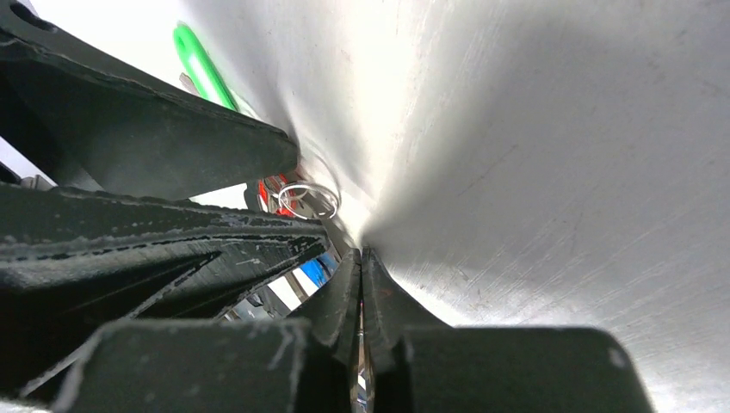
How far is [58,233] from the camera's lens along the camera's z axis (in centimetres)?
7.0

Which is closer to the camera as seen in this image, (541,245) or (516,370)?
(516,370)

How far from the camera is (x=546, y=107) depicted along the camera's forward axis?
0.213 feet

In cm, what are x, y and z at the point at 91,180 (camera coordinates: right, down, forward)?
(-8.7, -0.9, 11.7)

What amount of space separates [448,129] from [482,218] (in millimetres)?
25

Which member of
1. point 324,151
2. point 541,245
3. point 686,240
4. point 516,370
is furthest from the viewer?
point 324,151

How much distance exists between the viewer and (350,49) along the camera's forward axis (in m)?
0.09

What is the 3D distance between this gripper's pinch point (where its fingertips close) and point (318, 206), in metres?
0.03

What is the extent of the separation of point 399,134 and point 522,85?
36 mm

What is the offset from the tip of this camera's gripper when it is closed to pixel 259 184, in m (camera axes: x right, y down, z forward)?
(-0.043, -0.028, 0.007)

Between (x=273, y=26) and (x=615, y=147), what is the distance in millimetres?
94

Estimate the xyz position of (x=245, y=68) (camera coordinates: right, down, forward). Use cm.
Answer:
(-4.3, -5.1, 13.4)

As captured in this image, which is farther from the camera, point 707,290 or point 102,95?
point 102,95

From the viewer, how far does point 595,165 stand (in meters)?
0.07

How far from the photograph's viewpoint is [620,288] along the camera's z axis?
2.96 inches

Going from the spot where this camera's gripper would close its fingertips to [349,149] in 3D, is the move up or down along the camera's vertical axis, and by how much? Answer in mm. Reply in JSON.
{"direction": "up", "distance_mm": 37}

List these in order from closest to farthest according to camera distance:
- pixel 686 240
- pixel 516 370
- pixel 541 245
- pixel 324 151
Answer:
pixel 516 370 < pixel 686 240 < pixel 541 245 < pixel 324 151

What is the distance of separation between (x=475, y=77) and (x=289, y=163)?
3.43 inches

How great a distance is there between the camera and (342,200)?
0.457 ft

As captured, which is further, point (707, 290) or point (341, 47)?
point (341, 47)

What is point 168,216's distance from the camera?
8.8 centimetres

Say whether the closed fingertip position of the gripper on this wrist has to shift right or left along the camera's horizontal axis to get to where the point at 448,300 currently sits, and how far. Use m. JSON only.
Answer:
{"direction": "right", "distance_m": 0.029}

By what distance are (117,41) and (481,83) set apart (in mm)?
251

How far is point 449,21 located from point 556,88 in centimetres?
2.3

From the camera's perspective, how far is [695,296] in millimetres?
65

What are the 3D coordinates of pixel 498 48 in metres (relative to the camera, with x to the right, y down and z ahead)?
(0.023, -0.028, 0.065)

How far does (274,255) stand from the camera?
11.4cm
